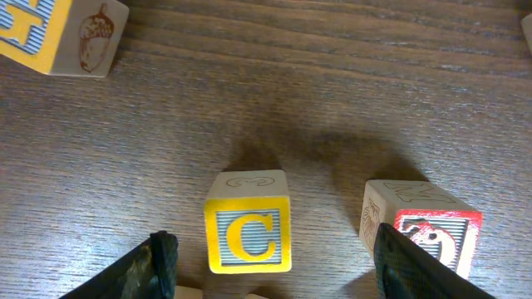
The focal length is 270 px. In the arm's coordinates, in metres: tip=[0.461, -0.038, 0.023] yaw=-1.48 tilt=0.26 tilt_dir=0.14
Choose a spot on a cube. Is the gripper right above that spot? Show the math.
Cube: pixel (248, 198)
Going straight down, the gripper lands at: (263, 245)
Offset right in the picture ≈ -0.005 m
Offset up in the picture ≈ 0.018 m
Picture right, in the arm's axes = (cos(yaw), sin(yaw)) = (cos(-1.48), sin(-1.48)) = (0.091, -0.996)
Picture up, in the arm's axes = (-sin(yaw), cos(yaw)) = (0.996, 0.091)
Move = offset right × picture right + offset up × picture up = -0.005 × (0.091, -0.996) + 0.018 × (0.996, 0.091) = (0.017, 0.007) m
Goal = tip + move = (0.461, -0.038) + (0.017, 0.007) = (0.478, -0.031) m
Distance to move = √(0.017² + 0.007²) = 0.018 m
Lined up (within 0.02 m)? 0.018 < 0.02, so yes
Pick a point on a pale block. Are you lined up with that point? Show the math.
Pale block: pixel (60, 33)
Going straight down, the gripper lands at: (263, 245)
Offset right in the picture ≈ -0.061 m
Offset up in the picture ≈ 0.070 m
Picture right, in the arm's axes = (cos(yaw), sin(yaw)) = (cos(-1.48), sin(-1.48)) = (0.091, -0.996)
Picture up, in the arm's axes = (-sin(yaw), cos(yaw)) = (0.996, 0.091)
Move = offset right × picture right + offset up × picture up = -0.061 × (0.091, -0.996) + 0.070 × (0.996, 0.091) = (0.064, 0.067) m
Goal = tip + move = (0.461, -0.038) + (0.064, 0.067) = (0.525, 0.029) m
Distance to move = √(0.064² + 0.067²) = 0.093 m
Lined up (within 0.02 m)? 0.093 ≥ 0.02, so no
